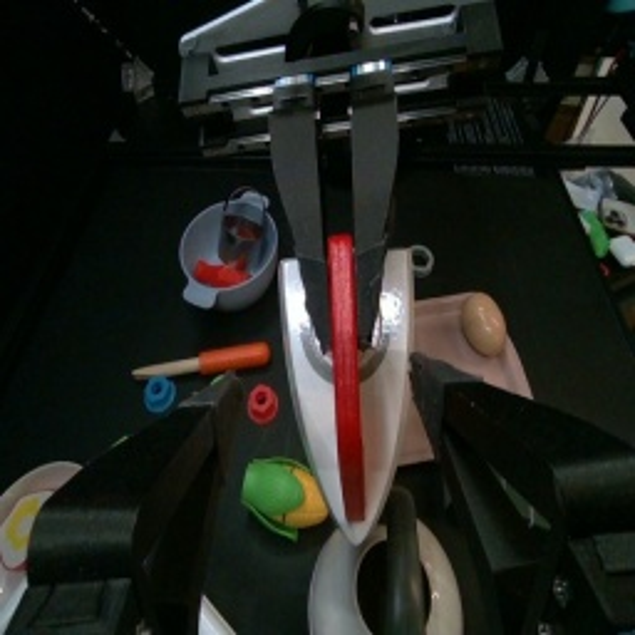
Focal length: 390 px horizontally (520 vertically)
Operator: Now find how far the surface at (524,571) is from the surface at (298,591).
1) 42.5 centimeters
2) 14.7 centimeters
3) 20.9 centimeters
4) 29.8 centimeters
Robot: 3
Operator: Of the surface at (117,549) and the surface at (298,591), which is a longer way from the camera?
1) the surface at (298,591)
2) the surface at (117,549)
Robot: 1
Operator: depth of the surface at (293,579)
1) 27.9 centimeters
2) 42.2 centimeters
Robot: 1
